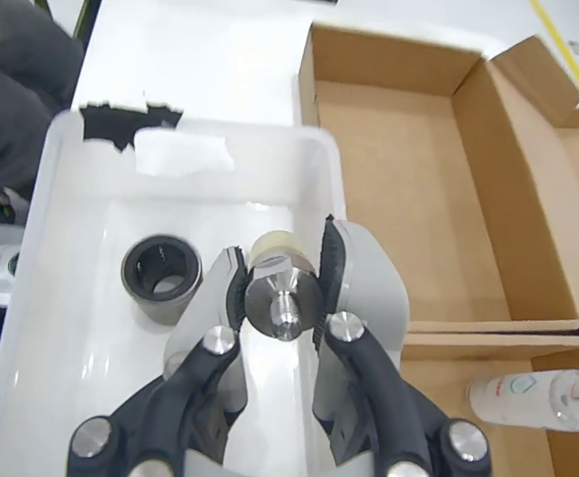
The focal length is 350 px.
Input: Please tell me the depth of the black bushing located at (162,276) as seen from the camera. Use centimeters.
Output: 27.3 centimeters.
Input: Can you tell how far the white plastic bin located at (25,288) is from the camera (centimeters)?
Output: 18.5 centimeters.
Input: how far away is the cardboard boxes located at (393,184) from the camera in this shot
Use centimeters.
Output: 38.0 centimeters.
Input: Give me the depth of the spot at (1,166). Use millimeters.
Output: 445 millimeters.
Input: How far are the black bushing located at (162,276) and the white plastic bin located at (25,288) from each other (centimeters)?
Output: 9.8 centimeters.
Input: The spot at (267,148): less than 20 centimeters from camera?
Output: No.
